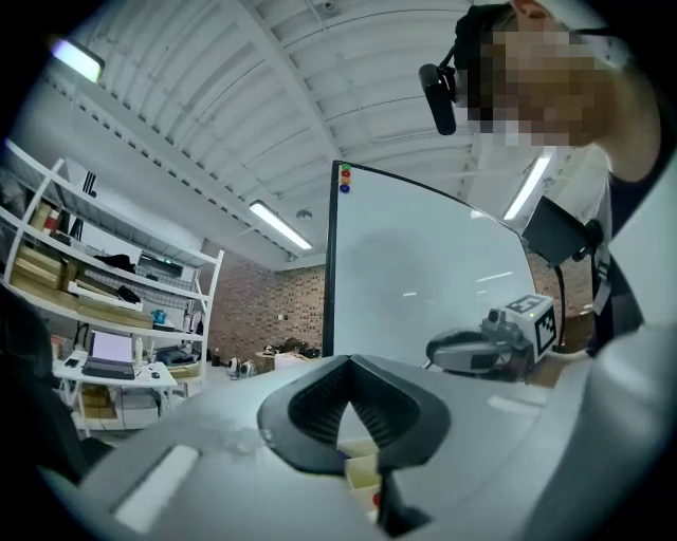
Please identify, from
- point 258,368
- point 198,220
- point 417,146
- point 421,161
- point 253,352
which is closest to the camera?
point 417,146

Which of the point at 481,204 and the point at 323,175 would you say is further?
the point at 481,204

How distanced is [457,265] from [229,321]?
4.640m

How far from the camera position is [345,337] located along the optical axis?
294 millimetres

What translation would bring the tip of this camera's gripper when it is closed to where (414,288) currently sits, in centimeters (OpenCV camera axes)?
(16.5, -2.0, 25.1)

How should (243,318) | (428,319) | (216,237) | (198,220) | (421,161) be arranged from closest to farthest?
(428,319), (421,161), (198,220), (216,237), (243,318)

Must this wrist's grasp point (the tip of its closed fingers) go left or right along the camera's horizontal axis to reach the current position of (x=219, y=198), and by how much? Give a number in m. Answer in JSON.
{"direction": "left", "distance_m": 1.581}

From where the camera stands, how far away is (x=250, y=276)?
366.0 cm

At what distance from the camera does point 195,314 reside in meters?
3.706

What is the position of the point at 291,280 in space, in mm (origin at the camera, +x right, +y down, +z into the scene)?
(-1047, 117, 3223)

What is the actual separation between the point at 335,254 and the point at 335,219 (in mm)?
94

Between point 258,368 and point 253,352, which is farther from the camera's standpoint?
point 253,352

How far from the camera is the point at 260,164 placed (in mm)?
1440

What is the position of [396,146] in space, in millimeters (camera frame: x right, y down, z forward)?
(536, -1274, 1277)

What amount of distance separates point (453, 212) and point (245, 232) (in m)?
2.900

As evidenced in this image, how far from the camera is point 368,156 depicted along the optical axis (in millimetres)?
1424

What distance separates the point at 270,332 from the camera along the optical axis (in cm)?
302.3

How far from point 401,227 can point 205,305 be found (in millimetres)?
2201

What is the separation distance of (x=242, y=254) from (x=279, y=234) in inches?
30.72

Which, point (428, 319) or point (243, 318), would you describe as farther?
point (243, 318)

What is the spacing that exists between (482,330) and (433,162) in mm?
1948

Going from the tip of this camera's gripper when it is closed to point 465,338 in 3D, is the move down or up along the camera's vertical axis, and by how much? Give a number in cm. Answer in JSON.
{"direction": "down", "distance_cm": 4.5}

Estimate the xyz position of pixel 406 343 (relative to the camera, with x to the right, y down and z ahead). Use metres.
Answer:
(0.140, 0.149, 0.314)

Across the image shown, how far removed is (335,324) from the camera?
29.8 centimetres

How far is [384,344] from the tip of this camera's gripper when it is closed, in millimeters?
228

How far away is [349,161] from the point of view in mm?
1479

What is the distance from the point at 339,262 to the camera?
0.338 metres
